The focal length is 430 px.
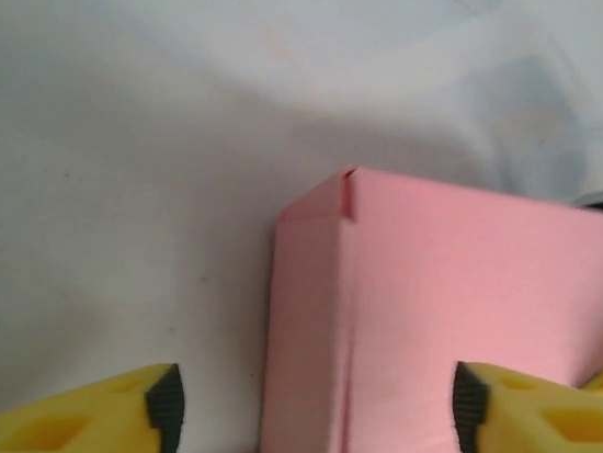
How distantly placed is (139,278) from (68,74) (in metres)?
0.05

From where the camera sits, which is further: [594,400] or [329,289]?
[329,289]

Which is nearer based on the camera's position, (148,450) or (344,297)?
(148,450)

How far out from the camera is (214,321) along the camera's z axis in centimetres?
12.7

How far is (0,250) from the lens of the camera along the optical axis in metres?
0.09

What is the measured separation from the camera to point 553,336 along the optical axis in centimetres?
15.3

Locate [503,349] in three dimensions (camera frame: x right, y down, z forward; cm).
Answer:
(6.6, 4.0, 13.9)

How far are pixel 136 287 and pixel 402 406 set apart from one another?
0.254 ft

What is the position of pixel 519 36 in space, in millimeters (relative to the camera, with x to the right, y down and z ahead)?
(154, -134, 298)

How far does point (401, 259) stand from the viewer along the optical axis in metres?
0.12

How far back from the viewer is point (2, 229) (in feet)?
0.31

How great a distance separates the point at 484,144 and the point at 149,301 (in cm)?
21.5

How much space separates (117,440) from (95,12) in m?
0.10

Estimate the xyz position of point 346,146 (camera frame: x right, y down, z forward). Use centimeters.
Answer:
(1.8, -3.2, 17.0)

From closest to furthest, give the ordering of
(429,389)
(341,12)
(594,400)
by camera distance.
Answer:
(594,400) → (429,389) → (341,12)

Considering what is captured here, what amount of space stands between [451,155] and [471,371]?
0.535 ft

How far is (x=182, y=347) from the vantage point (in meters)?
0.12

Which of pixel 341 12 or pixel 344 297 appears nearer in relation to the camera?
pixel 344 297

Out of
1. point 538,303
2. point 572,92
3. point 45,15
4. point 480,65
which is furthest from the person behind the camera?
point 572,92

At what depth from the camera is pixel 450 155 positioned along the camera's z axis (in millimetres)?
225

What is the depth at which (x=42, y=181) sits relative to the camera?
9.9cm

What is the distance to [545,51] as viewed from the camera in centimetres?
33.6

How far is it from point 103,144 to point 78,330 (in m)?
0.05
